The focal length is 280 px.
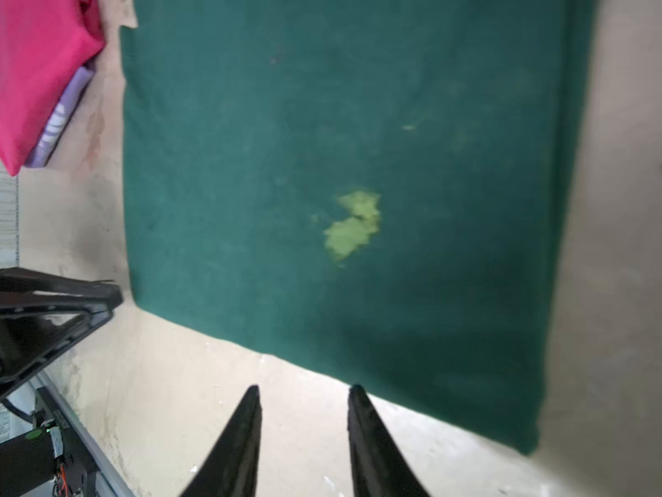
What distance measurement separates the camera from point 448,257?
0.11 metres

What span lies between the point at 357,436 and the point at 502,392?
57 millimetres

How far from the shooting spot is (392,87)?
108 millimetres

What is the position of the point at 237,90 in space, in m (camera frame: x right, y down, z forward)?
(-0.049, -0.077, 0.140)

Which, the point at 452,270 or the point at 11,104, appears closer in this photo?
the point at 452,270

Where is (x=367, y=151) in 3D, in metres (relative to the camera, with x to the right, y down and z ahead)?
(0.014, -0.037, 0.114)

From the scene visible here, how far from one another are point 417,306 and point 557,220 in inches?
2.02

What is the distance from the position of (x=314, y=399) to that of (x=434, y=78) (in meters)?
0.14

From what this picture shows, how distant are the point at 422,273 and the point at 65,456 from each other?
48.0 centimetres

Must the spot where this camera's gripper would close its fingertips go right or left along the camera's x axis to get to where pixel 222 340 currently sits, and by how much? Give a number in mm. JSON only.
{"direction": "left", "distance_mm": 59}

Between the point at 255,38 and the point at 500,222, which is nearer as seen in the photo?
the point at 500,222

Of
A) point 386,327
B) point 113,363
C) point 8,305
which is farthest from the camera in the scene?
point 113,363

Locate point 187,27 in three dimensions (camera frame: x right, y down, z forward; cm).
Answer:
(-8.6, -12.3, 15.7)

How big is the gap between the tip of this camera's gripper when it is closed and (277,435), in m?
0.08

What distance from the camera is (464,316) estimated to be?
0.350ft

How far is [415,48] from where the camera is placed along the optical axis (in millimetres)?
104

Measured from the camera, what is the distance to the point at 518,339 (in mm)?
100

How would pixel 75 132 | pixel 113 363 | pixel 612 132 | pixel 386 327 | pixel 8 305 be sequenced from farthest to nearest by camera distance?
pixel 75 132 → pixel 113 363 → pixel 8 305 → pixel 386 327 → pixel 612 132

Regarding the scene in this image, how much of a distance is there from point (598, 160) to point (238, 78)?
0.15 m

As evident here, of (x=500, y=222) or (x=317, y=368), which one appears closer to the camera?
(x=500, y=222)

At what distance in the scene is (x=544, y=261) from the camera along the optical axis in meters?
0.10

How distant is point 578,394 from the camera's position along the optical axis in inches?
3.71

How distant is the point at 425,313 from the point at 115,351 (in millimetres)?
295

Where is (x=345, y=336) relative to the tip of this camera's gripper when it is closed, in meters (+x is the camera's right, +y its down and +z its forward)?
(0.016, -0.012, 0.035)

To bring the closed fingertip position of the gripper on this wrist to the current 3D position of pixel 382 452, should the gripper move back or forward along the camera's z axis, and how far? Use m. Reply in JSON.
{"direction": "back", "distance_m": 0.028}

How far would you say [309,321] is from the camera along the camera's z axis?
5.38 inches

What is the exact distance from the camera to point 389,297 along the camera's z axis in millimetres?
118
